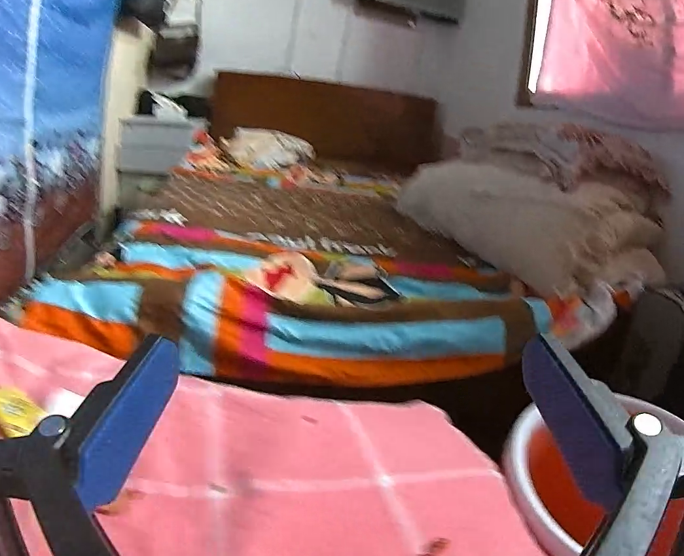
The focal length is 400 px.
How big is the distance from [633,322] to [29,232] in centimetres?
159.6

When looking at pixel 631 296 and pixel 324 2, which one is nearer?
pixel 631 296

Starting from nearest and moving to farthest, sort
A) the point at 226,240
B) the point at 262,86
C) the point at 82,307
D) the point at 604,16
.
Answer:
the point at 82,307
the point at 226,240
the point at 604,16
the point at 262,86

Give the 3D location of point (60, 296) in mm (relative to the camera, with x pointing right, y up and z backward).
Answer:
(-403, -41, -477)

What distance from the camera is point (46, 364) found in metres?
0.264

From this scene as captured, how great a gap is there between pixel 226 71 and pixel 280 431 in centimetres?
233.1

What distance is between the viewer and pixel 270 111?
7.171 feet

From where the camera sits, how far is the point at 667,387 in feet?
1.943

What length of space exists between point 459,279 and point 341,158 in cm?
166.4

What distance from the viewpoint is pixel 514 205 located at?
0.938m

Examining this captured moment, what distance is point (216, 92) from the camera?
2093mm

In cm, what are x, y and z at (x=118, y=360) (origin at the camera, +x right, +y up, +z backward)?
(-19.3, -7.7, -30.9)

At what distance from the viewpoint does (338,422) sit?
0.950 ft

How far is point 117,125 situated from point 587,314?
207.2 cm

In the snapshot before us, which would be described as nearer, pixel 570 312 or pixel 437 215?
pixel 570 312

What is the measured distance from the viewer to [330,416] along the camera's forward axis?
29.2 cm

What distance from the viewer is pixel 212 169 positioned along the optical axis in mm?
1781

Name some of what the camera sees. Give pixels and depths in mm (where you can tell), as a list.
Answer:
- pink checked cloth (288,503): 205 mm
- yellow wrapper (10,408)
- striped bright cover (327,319): 600 mm
